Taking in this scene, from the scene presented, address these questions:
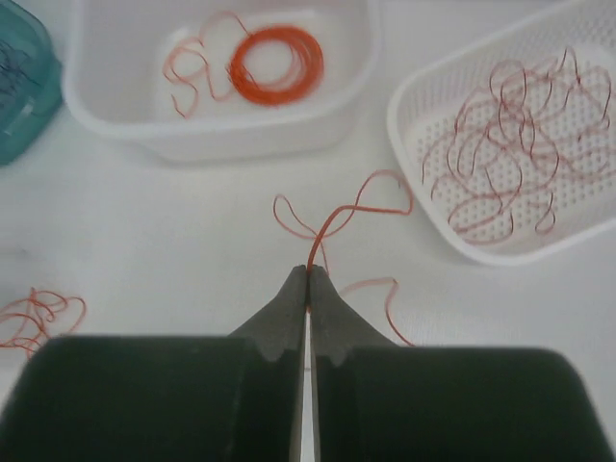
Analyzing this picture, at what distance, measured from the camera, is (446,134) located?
19.12 inches

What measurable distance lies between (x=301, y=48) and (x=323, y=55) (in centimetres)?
3.4

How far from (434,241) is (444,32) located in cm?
30.6

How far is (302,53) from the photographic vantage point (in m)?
0.538

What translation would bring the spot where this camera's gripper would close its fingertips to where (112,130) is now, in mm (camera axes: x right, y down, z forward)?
(-201, -126, 233)

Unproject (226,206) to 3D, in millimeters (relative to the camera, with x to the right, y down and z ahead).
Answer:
(-111, -40, 506)

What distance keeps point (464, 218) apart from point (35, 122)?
0.608 metres

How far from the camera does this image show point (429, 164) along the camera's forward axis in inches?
18.92

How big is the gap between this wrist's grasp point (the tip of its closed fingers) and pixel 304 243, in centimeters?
33.2

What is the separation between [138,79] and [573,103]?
583 mm

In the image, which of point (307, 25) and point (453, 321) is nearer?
point (453, 321)

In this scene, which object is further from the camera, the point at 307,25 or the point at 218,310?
the point at 307,25

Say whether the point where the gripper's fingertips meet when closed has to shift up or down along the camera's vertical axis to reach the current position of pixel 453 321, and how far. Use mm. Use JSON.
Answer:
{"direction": "down", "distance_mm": 83}

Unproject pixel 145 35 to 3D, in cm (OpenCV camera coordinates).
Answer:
(-23.4, -28.8, 53.2)

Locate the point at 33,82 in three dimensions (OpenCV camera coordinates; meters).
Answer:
(-0.366, -0.204, 0.493)

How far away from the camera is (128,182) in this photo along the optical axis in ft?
1.745

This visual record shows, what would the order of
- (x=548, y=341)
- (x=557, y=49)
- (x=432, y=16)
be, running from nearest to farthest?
(x=548, y=341), (x=557, y=49), (x=432, y=16)

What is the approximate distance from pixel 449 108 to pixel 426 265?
0.207 meters

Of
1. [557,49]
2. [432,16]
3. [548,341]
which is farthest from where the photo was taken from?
[432,16]

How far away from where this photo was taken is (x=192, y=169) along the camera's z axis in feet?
1.717

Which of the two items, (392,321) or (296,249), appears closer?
(392,321)

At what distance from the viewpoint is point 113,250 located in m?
0.512

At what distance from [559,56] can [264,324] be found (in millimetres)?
570

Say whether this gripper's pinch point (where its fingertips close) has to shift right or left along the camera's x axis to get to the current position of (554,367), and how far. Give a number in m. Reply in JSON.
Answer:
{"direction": "right", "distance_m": 0.023}

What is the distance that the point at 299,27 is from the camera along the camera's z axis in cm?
55.0

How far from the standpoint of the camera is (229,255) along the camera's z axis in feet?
1.607

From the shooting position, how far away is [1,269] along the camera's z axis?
52.7 centimetres
